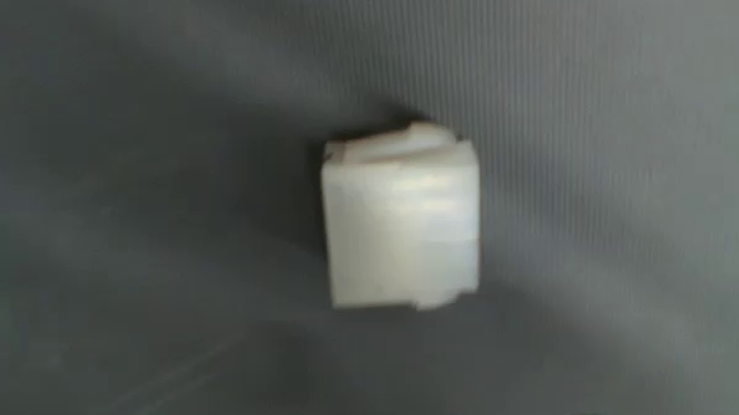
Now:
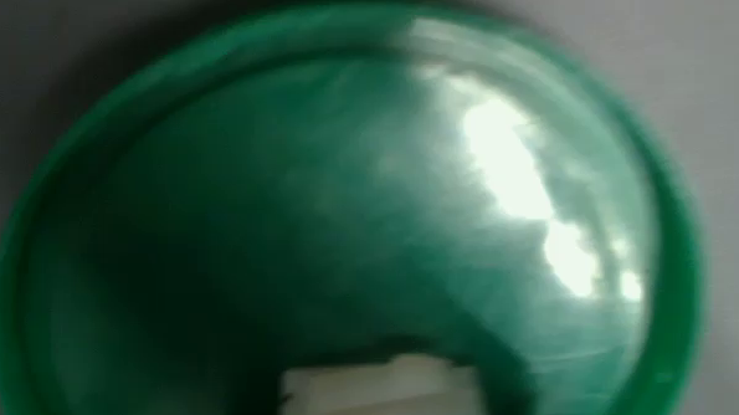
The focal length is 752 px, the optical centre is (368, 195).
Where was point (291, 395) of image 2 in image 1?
moved
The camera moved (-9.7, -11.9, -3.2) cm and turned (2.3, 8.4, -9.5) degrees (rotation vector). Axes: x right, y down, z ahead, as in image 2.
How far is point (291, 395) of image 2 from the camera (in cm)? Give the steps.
In image 1: it moved, so can't triangulate
Estimated depth ≈ 9.8 cm
